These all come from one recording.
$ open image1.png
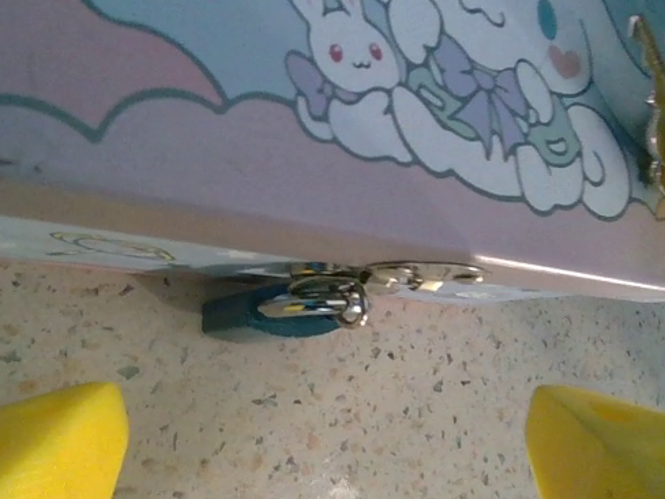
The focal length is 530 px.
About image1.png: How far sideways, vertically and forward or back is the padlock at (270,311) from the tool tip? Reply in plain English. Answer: The fingertips need to go 1.1 centimetres left, 1.0 centimetres up and 1.5 centimetres forward.
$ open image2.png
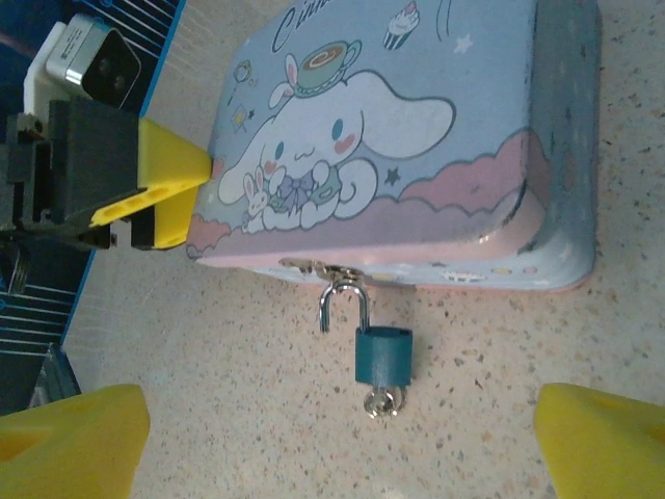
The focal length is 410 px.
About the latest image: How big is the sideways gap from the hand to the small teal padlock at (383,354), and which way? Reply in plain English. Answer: For the small teal padlock at (383,354): 1.9 centimetres right.
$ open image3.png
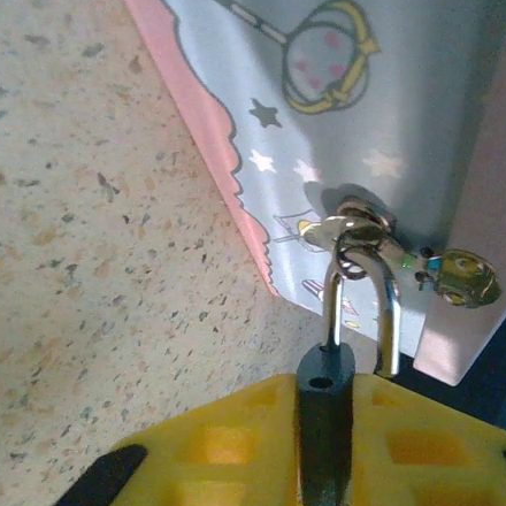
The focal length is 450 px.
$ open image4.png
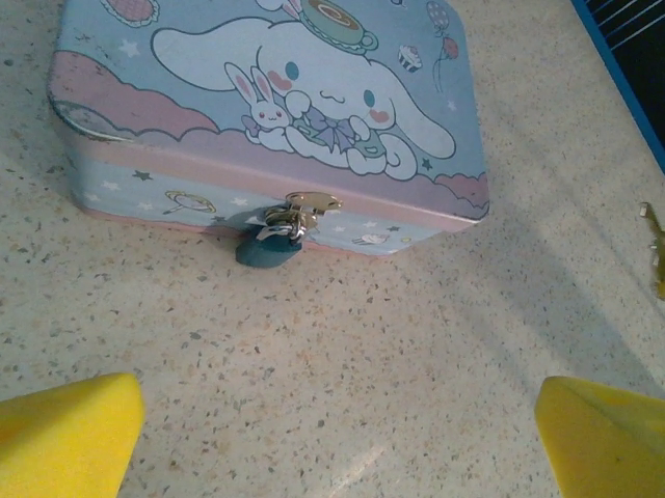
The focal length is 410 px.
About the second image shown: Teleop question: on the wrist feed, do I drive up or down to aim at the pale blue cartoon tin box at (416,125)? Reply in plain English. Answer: It has to go up to point at the pale blue cartoon tin box at (416,125).
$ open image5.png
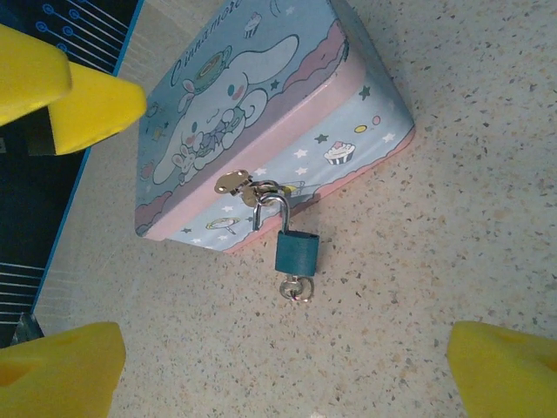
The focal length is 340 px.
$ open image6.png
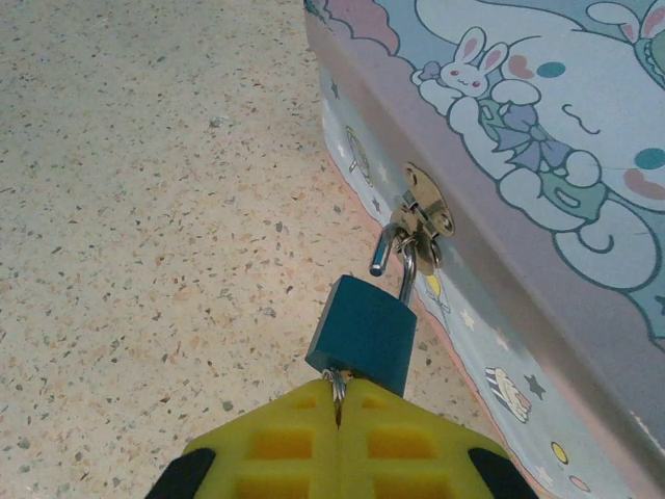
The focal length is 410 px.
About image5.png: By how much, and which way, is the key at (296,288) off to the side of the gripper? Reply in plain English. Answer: About 0.8 centimetres right.
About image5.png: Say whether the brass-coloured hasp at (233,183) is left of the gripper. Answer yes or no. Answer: yes
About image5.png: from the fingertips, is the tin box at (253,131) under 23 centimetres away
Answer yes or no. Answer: yes
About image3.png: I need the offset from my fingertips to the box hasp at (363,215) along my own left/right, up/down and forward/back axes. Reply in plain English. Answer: Move the gripper 0.8 centimetres right, 3.7 centimetres up and 1.2 centimetres forward.
